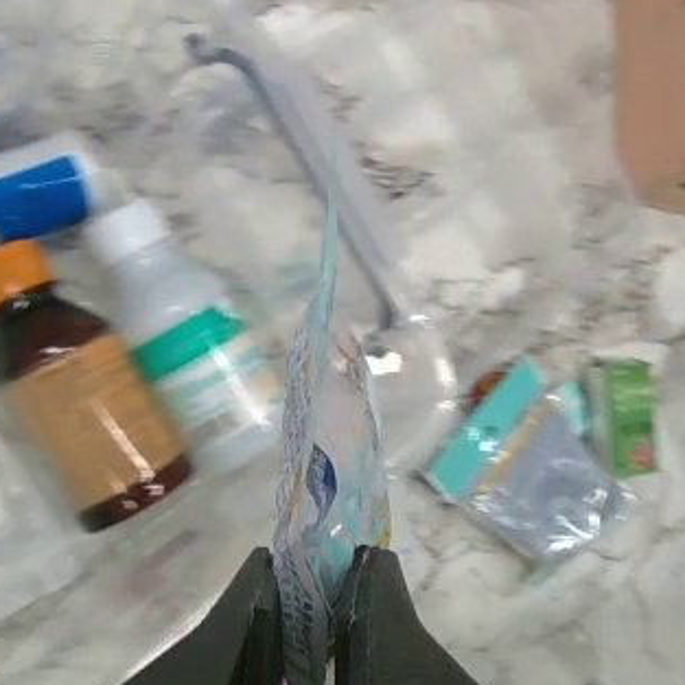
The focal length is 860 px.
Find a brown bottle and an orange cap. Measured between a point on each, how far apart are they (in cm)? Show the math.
Brown bottle: at (84, 405), depth: about 28.3 cm
Orange cap: at (7, 270), depth: about 28.1 cm
Difference in the image plane: about 5.1 cm
Depth difference = 28.3 - 28.1 = 0.2 cm
Distance = sqrt(difference in the image plane^2 + depth difference^2) = sqrt(5.1^2 + 0.2^2) = 5.1 cm
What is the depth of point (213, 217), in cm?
35.2
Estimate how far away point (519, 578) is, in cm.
42.1
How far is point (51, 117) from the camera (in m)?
0.323
